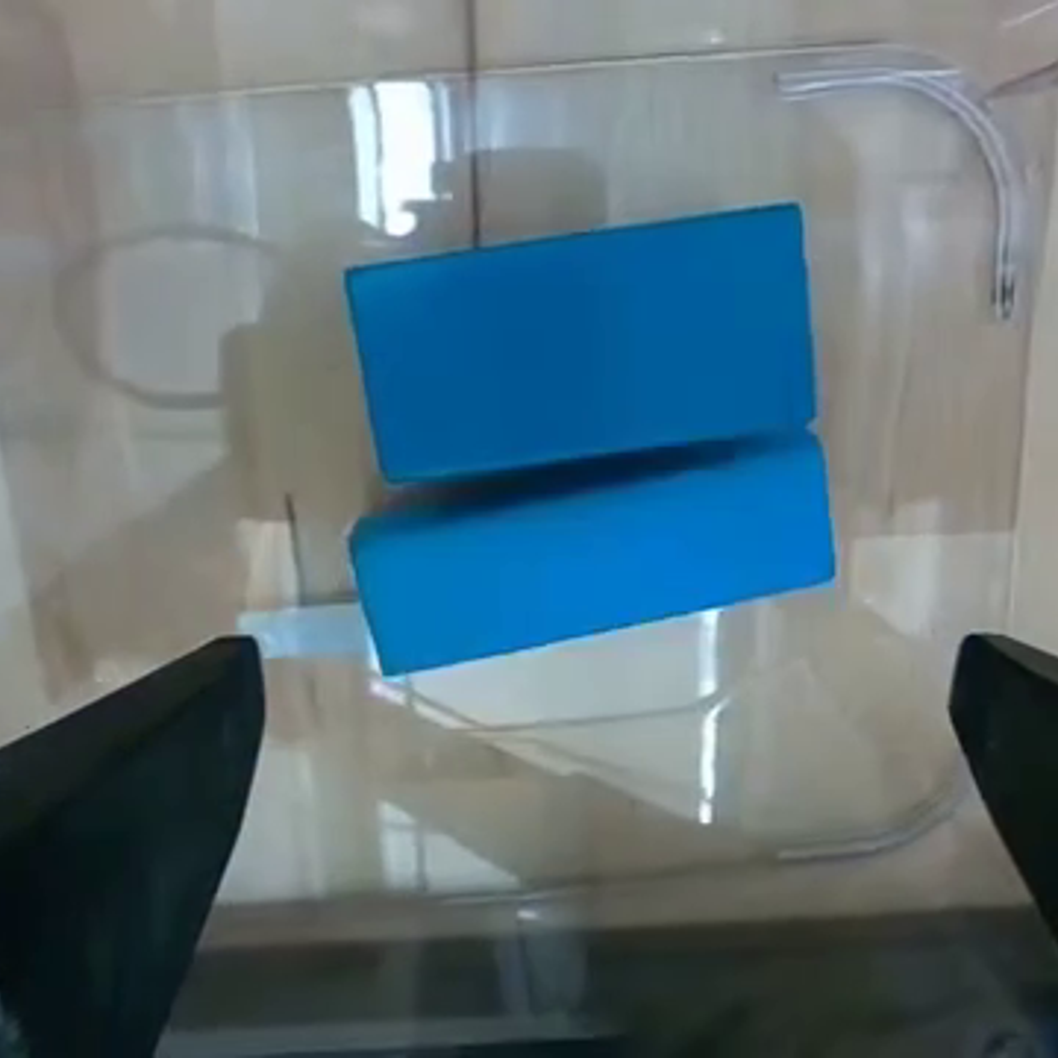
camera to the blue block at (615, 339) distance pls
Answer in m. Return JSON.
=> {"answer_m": 0.127}
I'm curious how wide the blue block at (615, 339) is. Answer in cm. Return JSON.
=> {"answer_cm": 2.9}
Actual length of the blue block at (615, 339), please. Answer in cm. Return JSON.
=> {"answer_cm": 5.9}
